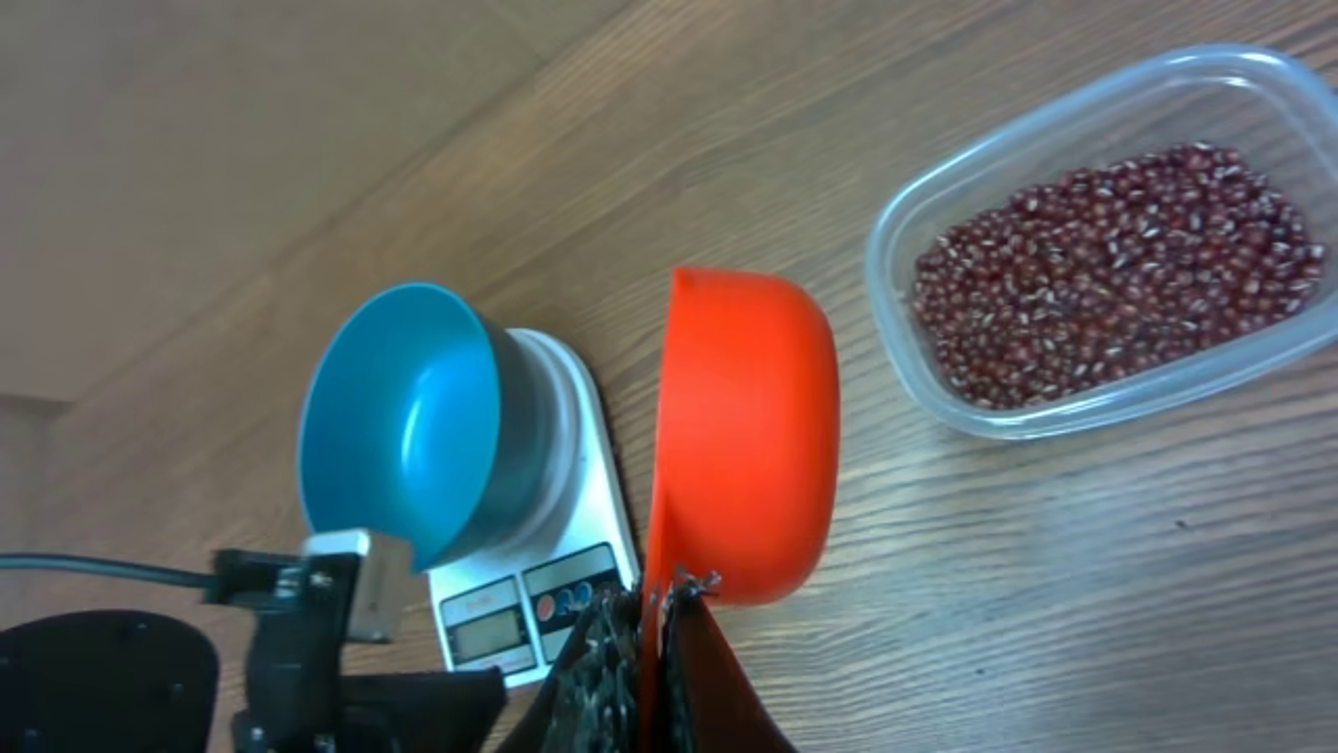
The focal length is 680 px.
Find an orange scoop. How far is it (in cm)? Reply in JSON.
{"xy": [749, 383], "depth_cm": 9.6}
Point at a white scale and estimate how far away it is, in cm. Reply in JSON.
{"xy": [513, 592], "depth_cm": 41.0}
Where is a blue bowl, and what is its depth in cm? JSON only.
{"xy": [429, 411], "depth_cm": 44.6}
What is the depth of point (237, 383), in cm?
66.1
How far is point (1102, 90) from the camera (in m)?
0.254
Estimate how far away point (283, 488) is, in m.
0.587
